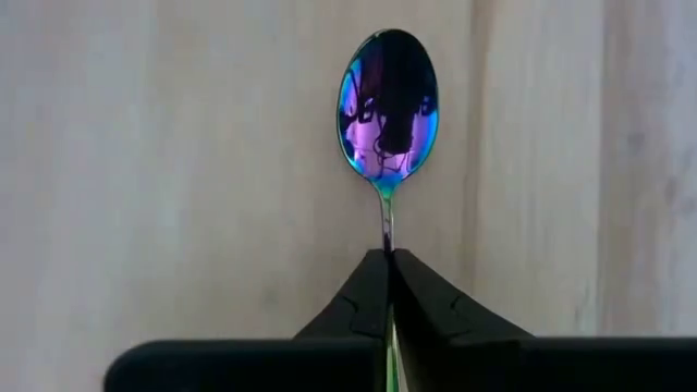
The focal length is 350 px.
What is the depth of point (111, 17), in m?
0.121
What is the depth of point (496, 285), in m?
0.118
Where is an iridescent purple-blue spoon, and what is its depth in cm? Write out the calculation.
Pixel: (388, 103)
Edges: (339, 137), (431, 144)
Apparent size = √((431 - 339)² + (144 - 137)²) = 92 px
Actual size ≈ 2.8 cm
Distance from the camera = focal length · actual size / apparent size = 350 · 2.8 / 92 = 10.7 cm
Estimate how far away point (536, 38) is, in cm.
12.5
